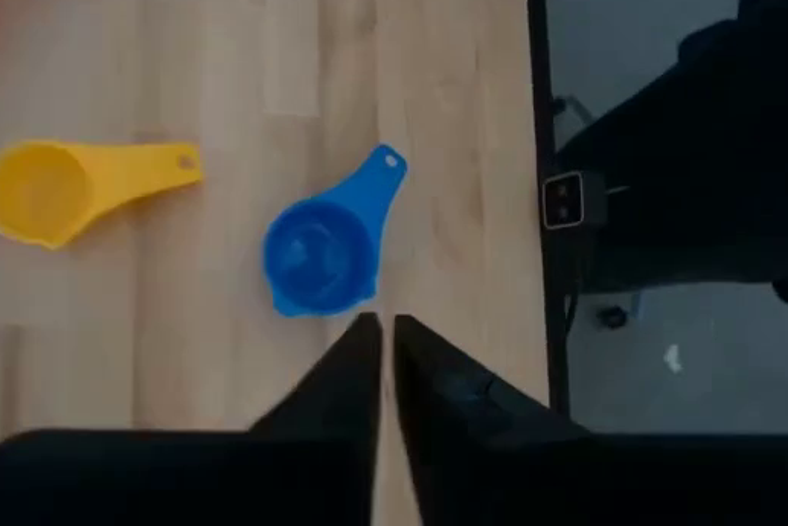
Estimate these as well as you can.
> Which gripper side, left or right, should face away from the yellow cup located at (64, 188) for a sideways push, as the camera sees it?
right
> If the camera had to dodge the yellow cup located at (64, 188), which way should it dodge, right or left?
right
